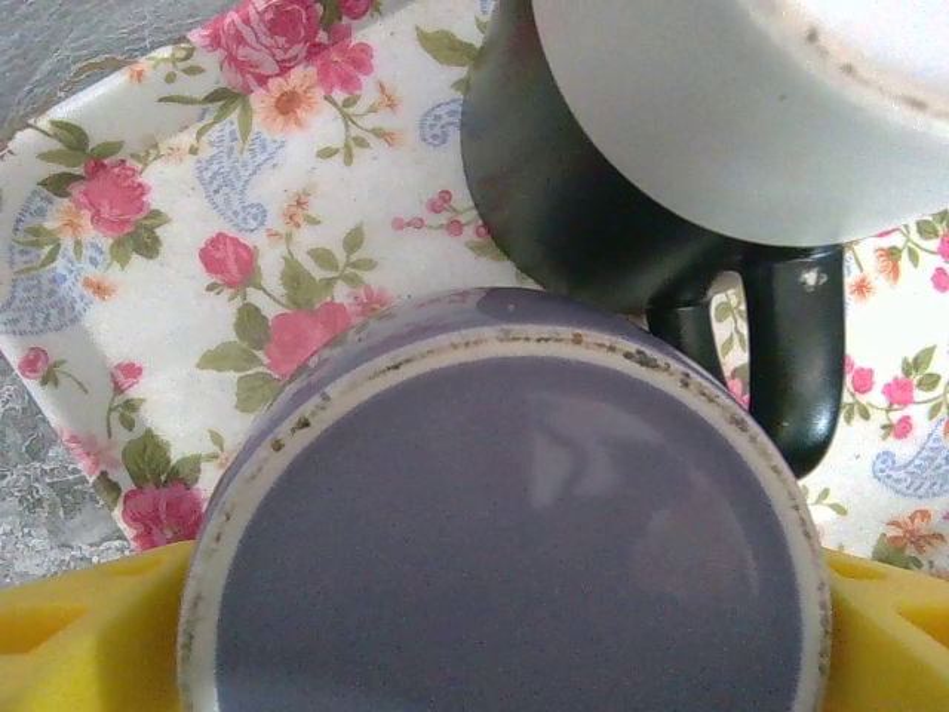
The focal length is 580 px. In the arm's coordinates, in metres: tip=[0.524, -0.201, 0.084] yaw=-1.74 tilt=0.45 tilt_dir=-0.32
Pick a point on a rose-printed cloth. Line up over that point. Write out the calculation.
Rose-printed cloth: pixel (223, 193)
Spot straight below the gripper: (489, 575)
Offset right in the image ≈ -0.062 m
Offset up in the image ≈ 0.076 m
Image right, in the arm's axes = (cos(yaw), sin(yaw)) = (cos(-1.74), sin(-1.74)) = (-0.168, -0.986)
Image up, in the arm's axes = (-sin(yaw), cos(yaw)) = (0.986, -0.168)
Move = offset right × image right + offset up × image up = -0.062 × (-0.168, -0.986) + 0.076 × (0.986, -0.168) = (0.085, 0.048) m
New position = tip + move = (0.524, -0.201) + (0.085, 0.048) = (0.609, -0.153) m
Distance to move = √(0.085² + 0.048²) = 0.098 m
Lined up to begin with (within 0.02 m)? 0.098 ≥ 0.02, so no
